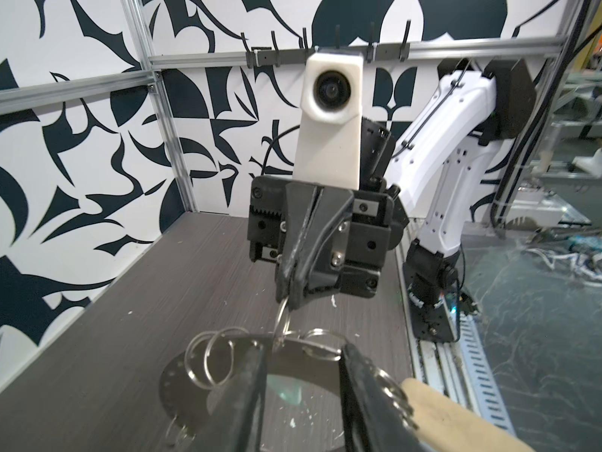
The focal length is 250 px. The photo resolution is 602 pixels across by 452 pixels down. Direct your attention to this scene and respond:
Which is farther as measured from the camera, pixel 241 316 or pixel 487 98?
pixel 241 316

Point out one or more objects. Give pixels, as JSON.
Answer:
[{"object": "blurred pale mint-green tag", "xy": [286, 388]}]

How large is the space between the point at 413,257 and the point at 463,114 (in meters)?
0.261

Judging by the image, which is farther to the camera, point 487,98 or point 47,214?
point 47,214

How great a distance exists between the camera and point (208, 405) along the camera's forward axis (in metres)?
0.191

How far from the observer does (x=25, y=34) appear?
0.455m

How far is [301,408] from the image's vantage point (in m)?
0.414

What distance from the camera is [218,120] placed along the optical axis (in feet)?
2.552

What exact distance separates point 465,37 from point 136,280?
0.963 m

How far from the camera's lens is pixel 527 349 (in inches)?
18.46

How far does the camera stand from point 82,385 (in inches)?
17.93

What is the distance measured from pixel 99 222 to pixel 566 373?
1.009m

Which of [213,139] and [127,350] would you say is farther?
[213,139]

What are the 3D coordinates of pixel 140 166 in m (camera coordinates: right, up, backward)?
(-0.475, 0.167, -0.743)

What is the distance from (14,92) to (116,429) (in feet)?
1.819

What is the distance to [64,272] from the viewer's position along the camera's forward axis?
56.9 centimetres

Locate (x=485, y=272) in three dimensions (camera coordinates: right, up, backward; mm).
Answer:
(450, -105, -622)

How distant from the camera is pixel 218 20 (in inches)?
24.89
